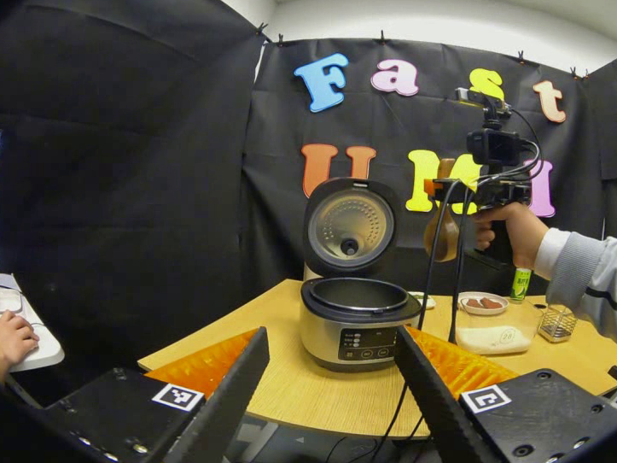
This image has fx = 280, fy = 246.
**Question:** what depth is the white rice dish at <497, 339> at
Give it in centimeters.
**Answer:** The depth is 46.9 cm.

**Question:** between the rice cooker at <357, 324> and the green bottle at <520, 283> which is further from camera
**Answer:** The green bottle, it's more distant.

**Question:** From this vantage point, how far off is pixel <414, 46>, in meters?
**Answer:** Depth: 0.975 m.

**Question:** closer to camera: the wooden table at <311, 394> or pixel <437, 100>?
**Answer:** That would be the wooden table at <311, 394>.

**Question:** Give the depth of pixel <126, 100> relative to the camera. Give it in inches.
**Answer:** Looks like 25.5 in.

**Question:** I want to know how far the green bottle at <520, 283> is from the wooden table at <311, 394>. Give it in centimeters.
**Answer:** I'd say 82.9 cm.

